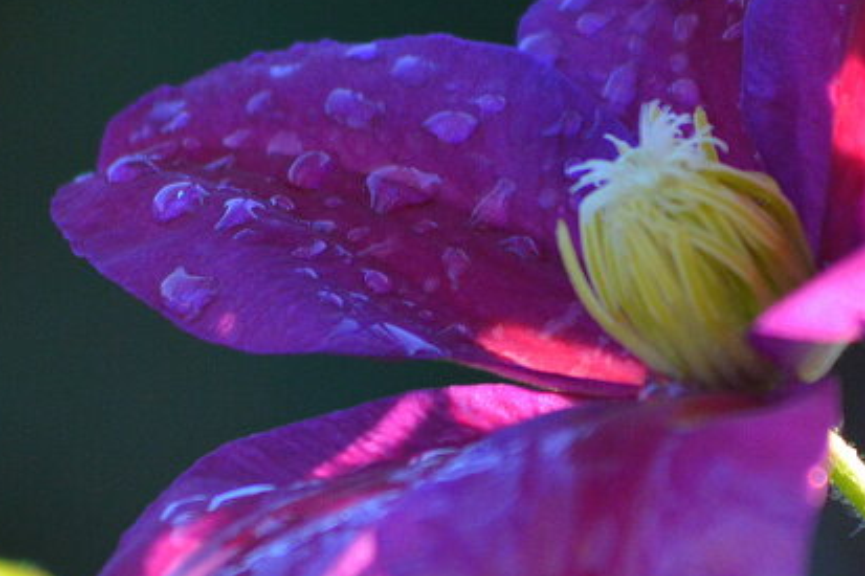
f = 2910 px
[request] gripper aperture needed for the flower petal @ (359, 208)? Use a full sentence.
[reply] To fit around the flower petal @ (359, 208), the fingers should spread 2.5 cm.
[request] Depth to the purple clematis flower, please. Use a full sentence.
[reply] Seen from the camera, the purple clematis flower lies at a depth of 22.5 cm.
[request] Find the depth of the flower petal @ (359, 208). Use a full sentence.
[reply] Measured from the camera, the flower petal @ (359, 208) is 23.7 cm away.
